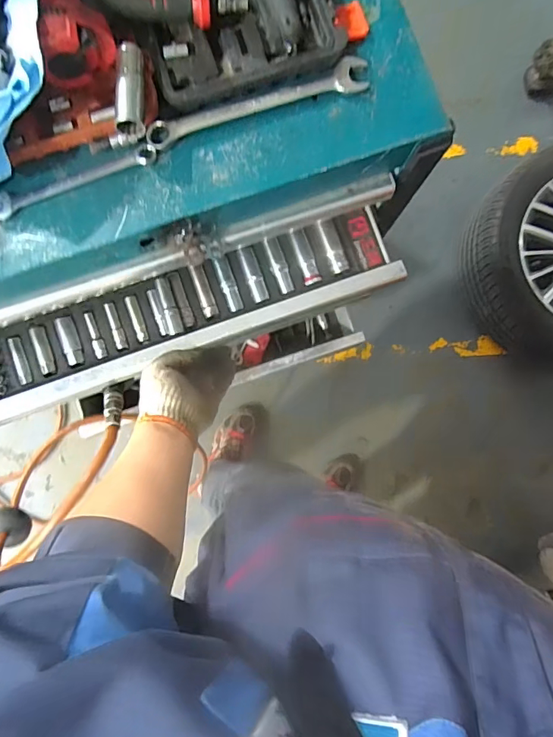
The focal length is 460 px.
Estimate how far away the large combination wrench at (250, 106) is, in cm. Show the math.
Edge pixels: (146, 133), (367, 67)
Real span across the line of sight ≈ 22.8 cm
Apparent span = √((367 - 146)² + (133 - 67)²) = 231 px
Distance from the camera = focal length × real span / apparent span = 460 × 22.8 / 231 = 45.4 cm
